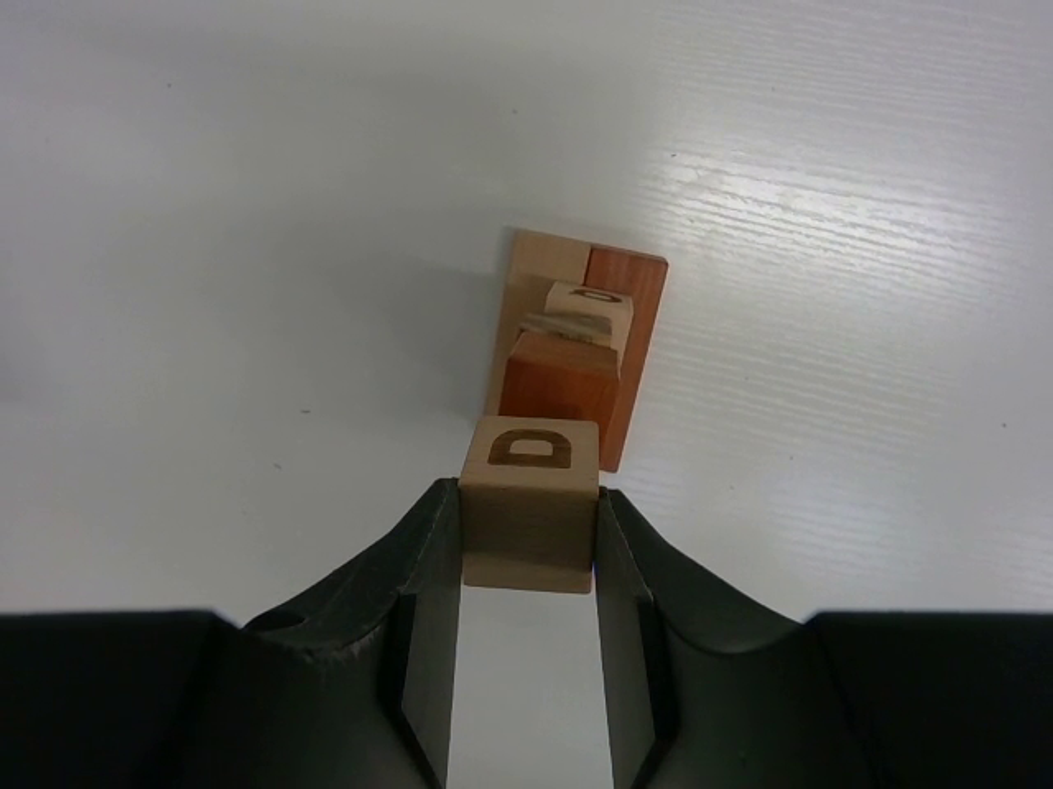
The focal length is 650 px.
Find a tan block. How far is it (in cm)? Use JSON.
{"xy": [532, 469], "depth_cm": 14.1}
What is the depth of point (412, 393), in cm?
28.5
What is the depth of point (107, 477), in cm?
31.8
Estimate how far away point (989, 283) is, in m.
0.244
